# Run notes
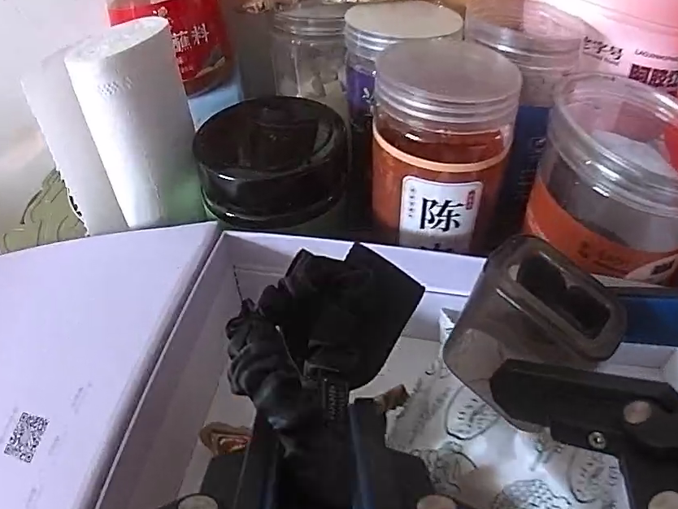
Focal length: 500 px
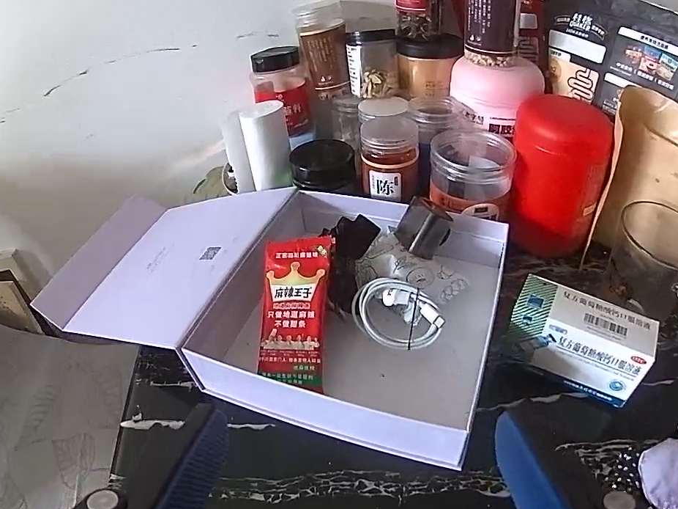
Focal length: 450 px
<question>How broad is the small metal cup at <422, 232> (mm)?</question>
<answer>51 mm</answer>
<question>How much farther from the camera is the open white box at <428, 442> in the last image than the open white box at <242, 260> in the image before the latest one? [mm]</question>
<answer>83 mm</answer>
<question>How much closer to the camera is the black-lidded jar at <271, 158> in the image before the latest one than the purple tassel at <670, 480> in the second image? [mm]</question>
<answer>41 mm</answer>
